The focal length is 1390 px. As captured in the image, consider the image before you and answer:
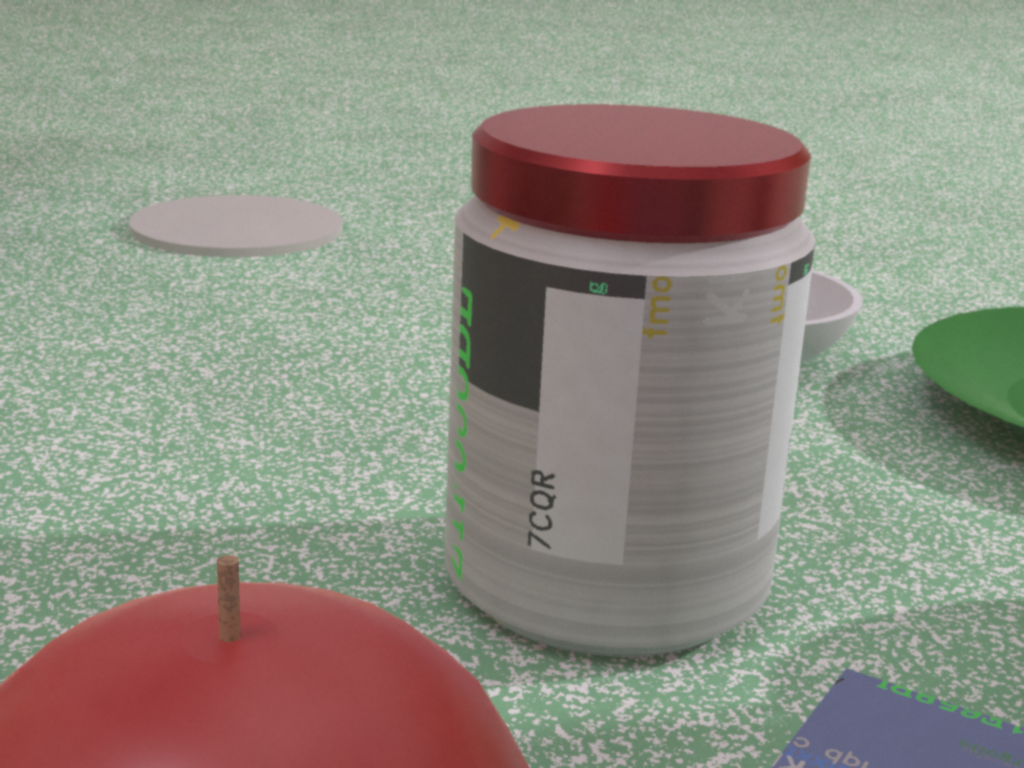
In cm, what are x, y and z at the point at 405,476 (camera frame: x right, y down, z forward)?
(-2.9, 2.5, 38.2)

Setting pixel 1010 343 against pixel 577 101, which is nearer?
pixel 1010 343

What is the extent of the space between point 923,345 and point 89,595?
0.907ft

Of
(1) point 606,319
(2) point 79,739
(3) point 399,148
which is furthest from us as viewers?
(3) point 399,148

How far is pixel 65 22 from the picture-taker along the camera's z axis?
48.84 inches

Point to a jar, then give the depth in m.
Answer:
[624,372], 0.271 m

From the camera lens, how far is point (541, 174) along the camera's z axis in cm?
26.8

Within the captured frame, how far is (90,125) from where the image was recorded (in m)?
0.815

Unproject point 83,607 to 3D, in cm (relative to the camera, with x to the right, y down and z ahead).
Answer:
(-9.6, 5.0, 31.0)

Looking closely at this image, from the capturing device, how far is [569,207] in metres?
0.266

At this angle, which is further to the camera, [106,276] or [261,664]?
[106,276]

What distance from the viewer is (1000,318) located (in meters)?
0.491

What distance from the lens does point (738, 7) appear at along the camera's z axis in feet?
5.394

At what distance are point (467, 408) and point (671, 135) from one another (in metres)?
0.072

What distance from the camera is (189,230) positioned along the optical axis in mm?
594

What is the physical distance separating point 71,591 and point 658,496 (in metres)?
0.137

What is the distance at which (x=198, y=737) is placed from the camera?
150 mm

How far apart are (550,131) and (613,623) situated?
0.340ft
